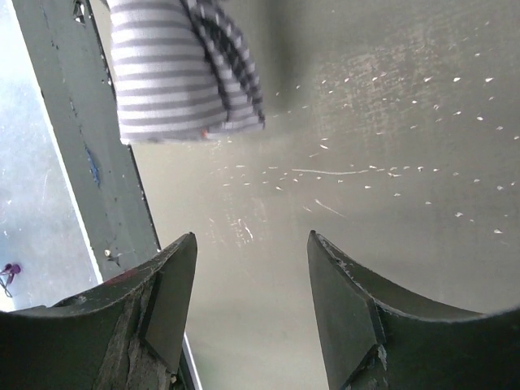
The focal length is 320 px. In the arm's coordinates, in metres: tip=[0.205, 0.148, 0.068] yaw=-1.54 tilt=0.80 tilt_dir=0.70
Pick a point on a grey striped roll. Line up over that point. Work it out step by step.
Grey striped roll: pixel (187, 79)
Going straight down, the gripper lands at: (305, 207)
Offset right in the picture: about -0.026 m
Offset up in the picture: about 0.071 m
Picture right, in the arm's axes = (cos(yaw), sin(yaw)) = (cos(-1.54), sin(-1.54)) = (0.031, -1.000)
Picture up, in the arm's axes = (-sin(yaw), cos(yaw)) = (1.000, 0.031)
Move = offset right * picture right + offset up * picture up = -0.026 * (0.031, -1.000) + 0.071 * (1.000, 0.031) = (0.070, 0.028) m
Goal = tip + move = (0.205, 0.148) + (0.070, 0.028) = (0.275, 0.176) m
Distance to move = sqrt(0.070^2 + 0.028^2) = 0.075 m
Lined up before the move (within 0.02 m)? 0.075 >= 0.02, so no
